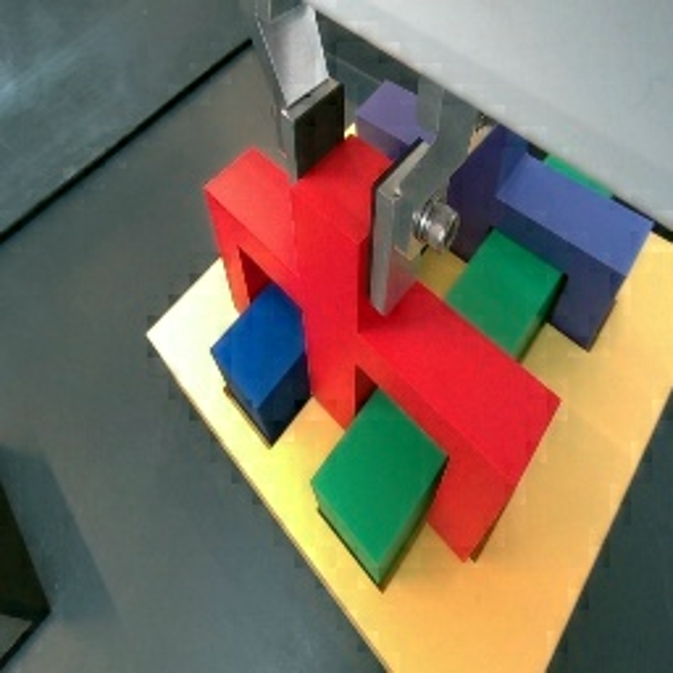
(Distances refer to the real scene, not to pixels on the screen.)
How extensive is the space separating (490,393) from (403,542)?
56mm

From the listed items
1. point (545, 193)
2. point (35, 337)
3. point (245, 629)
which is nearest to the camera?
point (545, 193)

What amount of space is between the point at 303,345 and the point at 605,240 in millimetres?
142

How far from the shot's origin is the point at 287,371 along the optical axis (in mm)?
190

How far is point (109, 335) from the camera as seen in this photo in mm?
314

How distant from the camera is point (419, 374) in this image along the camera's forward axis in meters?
0.14

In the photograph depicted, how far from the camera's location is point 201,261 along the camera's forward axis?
1.102 ft

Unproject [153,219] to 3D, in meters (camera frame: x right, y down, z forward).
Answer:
(-0.156, -0.078, 0.364)

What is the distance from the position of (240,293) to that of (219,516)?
0.10 metres

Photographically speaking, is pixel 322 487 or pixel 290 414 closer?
pixel 322 487

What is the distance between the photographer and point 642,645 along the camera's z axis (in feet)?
0.65

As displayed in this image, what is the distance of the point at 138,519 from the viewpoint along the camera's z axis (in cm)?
25.1

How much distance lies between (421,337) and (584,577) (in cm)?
10.3

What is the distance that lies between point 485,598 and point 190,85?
1.484ft

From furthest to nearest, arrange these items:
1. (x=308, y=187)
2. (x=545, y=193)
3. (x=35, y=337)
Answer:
1. (x=35, y=337)
2. (x=545, y=193)
3. (x=308, y=187)

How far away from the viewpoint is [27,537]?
25.4 cm

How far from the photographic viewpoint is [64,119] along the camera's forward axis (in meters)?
0.39

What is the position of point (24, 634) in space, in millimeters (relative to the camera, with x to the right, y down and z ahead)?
(-169, 125, 227)

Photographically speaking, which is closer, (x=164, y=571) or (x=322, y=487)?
(x=322, y=487)

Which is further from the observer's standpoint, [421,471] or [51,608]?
[51,608]

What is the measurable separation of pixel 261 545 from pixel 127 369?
14.5 centimetres

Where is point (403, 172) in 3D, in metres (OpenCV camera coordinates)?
(0.021, -0.034, 0.114)

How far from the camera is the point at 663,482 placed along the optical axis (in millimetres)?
228
